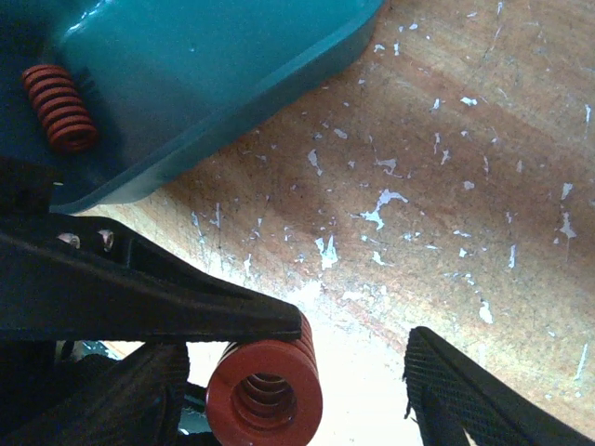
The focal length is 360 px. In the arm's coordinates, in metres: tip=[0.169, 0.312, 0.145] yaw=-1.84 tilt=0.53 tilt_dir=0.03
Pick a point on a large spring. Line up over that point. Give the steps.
Large spring: pixel (265, 395)
Going straight down, the gripper lands at: (297, 345)
Gap right in the image ≈ -0.010 m
Gap up in the image ≈ -0.015 m
Image right, in the arm's axes = (cos(yaw), sin(yaw)) = (cos(-1.84), sin(-1.84)) = (-0.266, -0.964)
Image up, in the arm's axes = (-sin(yaw), cos(yaw)) = (0.964, -0.266)
Move = gap right × image right + gap up × image up = -0.010 × (-0.266, -0.964) + (-0.015) × (0.964, -0.266) = (-0.012, 0.014) m
Goal = tip + move = (0.169, 0.312) + (-0.012, 0.014) = (0.157, 0.326) m
Distance to move = √((-0.012)² + 0.014²) = 0.018 m
Lined up before moving (within 0.02 m)? 0.018 < 0.02, so yes
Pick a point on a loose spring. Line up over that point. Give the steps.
Loose spring: pixel (58, 107)
Going straight down, the gripper lands at: (297, 345)
Gap right in the image ≈ -0.174 m
Gap up in the image ≈ 0.111 m
Image right, in the arm's axes = (cos(yaw), sin(yaw)) = (cos(-1.84), sin(-1.84)) = (-0.266, -0.964)
Image up, in the arm's axes = (-sin(yaw), cos(yaw)) = (0.964, -0.266)
Move = gap right × image right + gap up × image up = -0.174 × (-0.266, -0.964) + 0.111 × (0.964, -0.266) = (0.153, 0.138) m
Goal = tip + move = (0.169, 0.312) + (0.153, 0.138) = (0.322, 0.450) m
Distance to move = √(0.153² + 0.138²) = 0.206 m
Lined up before moving (within 0.02 m)? 0.206 ≥ 0.02, so no
